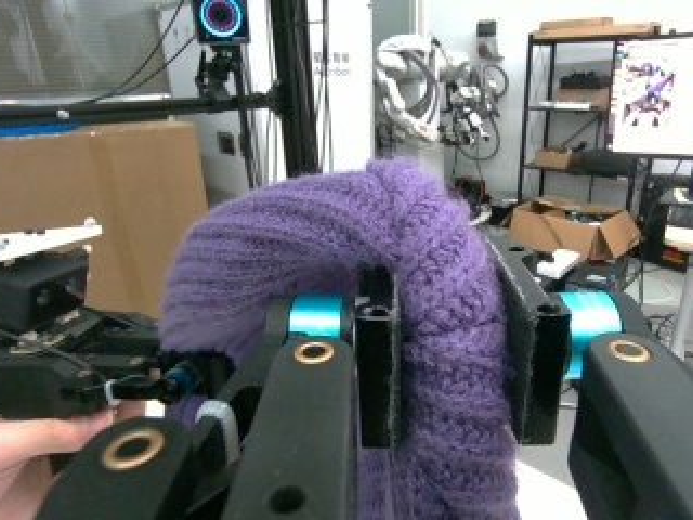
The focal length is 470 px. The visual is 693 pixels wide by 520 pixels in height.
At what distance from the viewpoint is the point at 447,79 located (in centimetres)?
305.5

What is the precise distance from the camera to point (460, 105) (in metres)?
2.93

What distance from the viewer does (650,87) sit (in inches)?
53.39

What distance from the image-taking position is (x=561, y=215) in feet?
8.51

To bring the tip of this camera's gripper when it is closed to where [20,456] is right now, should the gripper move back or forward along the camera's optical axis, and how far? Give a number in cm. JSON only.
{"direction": "forward", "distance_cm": 12.4}

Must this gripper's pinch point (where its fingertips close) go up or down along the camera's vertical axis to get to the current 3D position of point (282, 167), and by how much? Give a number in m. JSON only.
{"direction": "up", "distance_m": 0.307}

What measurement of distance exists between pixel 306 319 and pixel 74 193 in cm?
187.8

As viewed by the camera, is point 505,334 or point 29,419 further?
point 29,419

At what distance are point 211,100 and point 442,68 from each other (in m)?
2.10

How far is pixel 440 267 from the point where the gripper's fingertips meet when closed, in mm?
24

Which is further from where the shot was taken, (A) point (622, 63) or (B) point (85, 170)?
(B) point (85, 170)

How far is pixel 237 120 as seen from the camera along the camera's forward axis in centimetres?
212.3

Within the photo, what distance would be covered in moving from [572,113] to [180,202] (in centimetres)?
252.0

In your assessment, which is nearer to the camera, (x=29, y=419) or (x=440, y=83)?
(x=29, y=419)

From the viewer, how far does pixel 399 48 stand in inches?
108.40

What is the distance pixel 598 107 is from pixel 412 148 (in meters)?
1.14

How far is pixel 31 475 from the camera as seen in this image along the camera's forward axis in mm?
261

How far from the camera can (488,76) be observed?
3118mm

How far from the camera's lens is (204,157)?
7.881 feet

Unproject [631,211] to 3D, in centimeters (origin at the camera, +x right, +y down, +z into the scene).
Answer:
(167.6, -28.8, 261.0)

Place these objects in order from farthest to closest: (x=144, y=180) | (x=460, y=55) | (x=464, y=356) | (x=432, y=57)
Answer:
(x=460, y=55)
(x=432, y=57)
(x=144, y=180)
(x=464, y=356)

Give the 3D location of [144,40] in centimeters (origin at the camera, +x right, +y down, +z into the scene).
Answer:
(-103.9, -113.9, 253.1)

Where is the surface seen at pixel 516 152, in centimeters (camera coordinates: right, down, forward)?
(120.7, -76.1, 323.0)

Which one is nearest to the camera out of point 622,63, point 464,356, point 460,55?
point 464,356

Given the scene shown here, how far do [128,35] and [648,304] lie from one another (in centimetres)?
291.6

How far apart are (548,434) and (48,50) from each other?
281.3cm

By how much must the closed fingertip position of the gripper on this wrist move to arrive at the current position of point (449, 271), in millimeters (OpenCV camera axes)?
(0, -4, -24)
